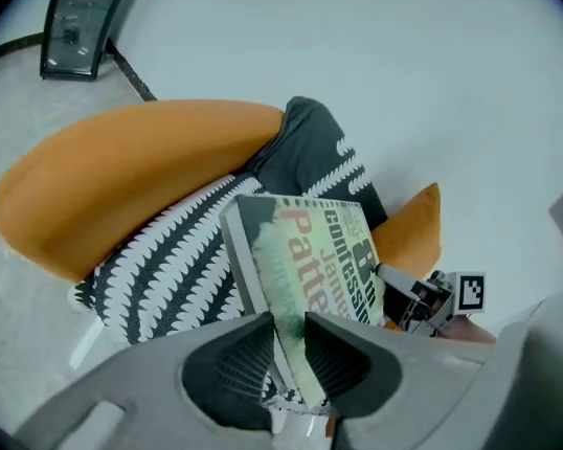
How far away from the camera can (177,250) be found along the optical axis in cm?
25.9

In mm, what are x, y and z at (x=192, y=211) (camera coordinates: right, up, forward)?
(-187, 29, 312)

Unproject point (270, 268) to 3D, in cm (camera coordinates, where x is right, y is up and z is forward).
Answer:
(-0.8, -3.0, 10.8)

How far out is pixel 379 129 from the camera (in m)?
0.427

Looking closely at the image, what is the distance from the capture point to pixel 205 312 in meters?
0.249

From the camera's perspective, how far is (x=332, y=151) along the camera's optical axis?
18.61 inches

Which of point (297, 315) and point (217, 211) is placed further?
point (217, 211)

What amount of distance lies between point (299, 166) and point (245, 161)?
172 mm

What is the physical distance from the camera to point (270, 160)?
1.647 ft

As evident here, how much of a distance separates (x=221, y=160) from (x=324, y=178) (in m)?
0.331

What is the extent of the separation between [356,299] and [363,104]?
1.857 feet

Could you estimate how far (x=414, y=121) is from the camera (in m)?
0.365

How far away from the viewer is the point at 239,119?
283 millimetres

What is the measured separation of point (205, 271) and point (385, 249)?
1.600 feet

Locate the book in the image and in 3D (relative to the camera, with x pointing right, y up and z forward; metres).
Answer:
(305, 264), at (0.019, -0.032, 0.124)

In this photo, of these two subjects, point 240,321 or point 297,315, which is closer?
point 240,321

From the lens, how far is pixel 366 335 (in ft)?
0.202

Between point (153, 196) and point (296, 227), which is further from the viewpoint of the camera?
point (153, 196)
